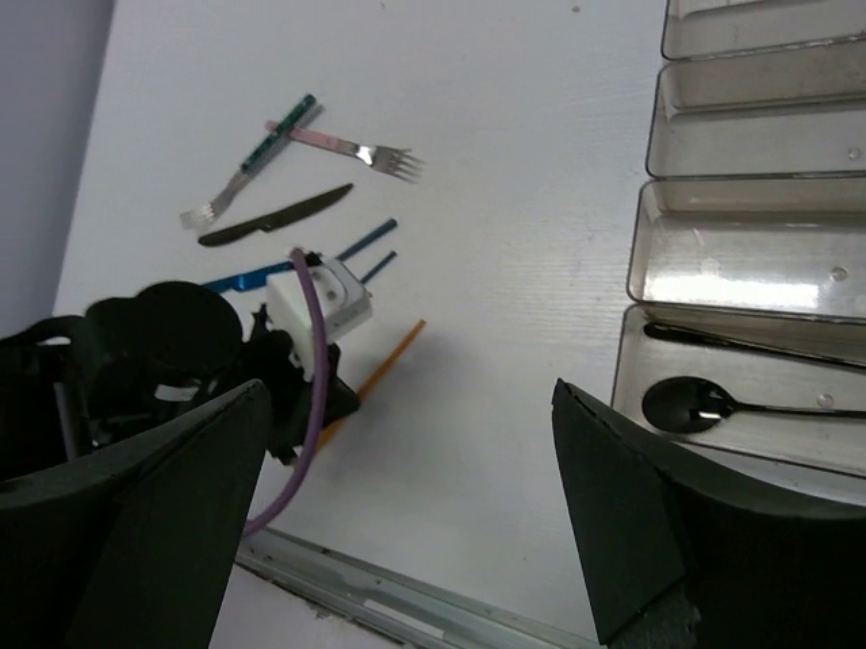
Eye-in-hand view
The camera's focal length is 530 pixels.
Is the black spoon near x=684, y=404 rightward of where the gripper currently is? Yes
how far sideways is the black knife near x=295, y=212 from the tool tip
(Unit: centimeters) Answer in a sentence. I need to move sideways to line up with the black knife near x=295, y=212, and the move is 13.8 cm to the left.
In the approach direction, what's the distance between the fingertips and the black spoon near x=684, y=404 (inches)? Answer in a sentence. Depth-wise, along the approach, the black spoon near x=684, y=404 lies in front of the fingers by 3.7 in.
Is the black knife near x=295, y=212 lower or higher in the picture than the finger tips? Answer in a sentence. In the picture, the black knife near x=295, y=212 appears higher than the finger tips.
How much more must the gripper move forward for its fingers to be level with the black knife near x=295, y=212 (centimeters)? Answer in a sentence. In the gripper's forward direction, the gap from the tips to the black knife near x=295, y=212 measures 35.9 cm.
